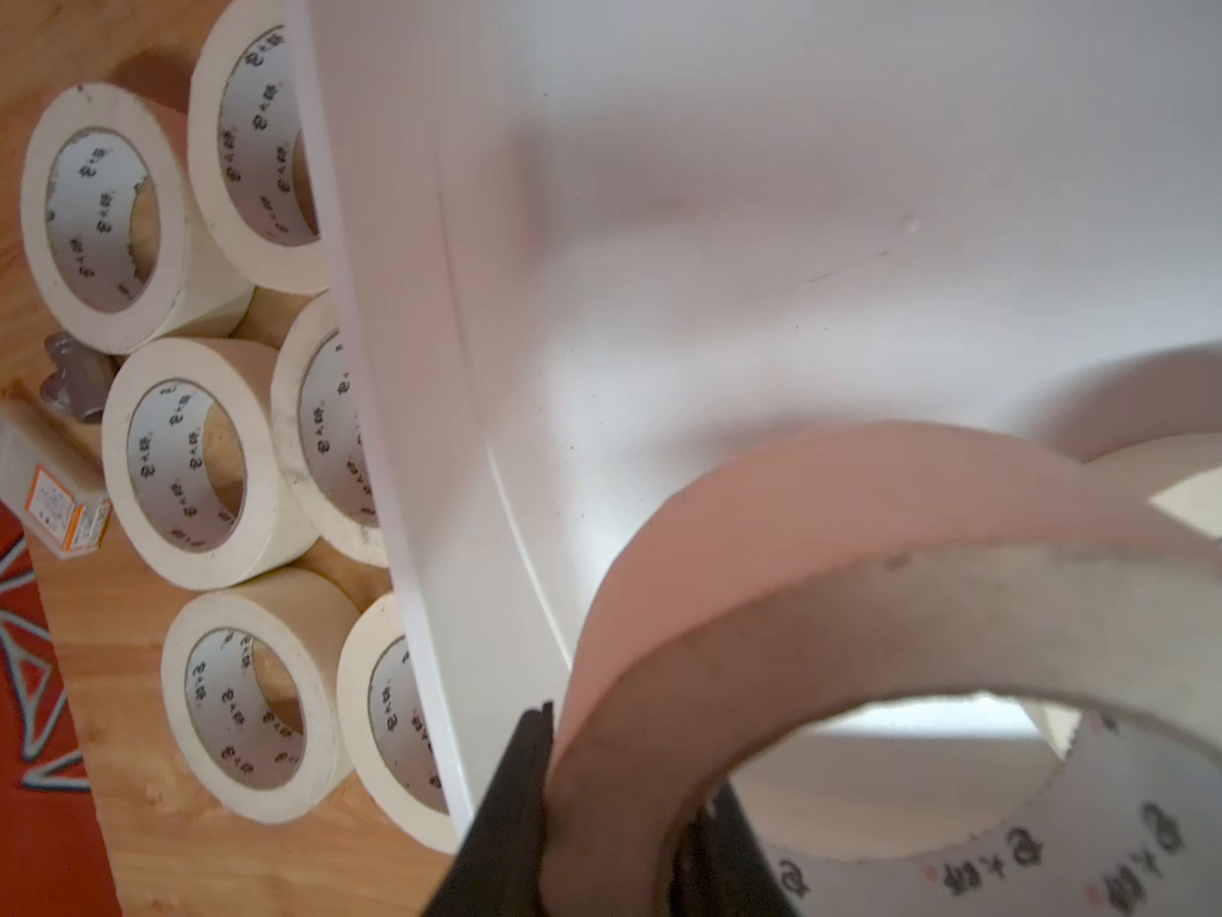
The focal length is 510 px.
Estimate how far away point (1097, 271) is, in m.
0.163
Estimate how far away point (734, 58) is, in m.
0.187
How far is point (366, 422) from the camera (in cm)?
14.6
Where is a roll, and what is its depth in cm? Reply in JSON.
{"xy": [105, 138], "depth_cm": 25.0}
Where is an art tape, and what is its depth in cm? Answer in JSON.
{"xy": [268, 766], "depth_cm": 27.5}
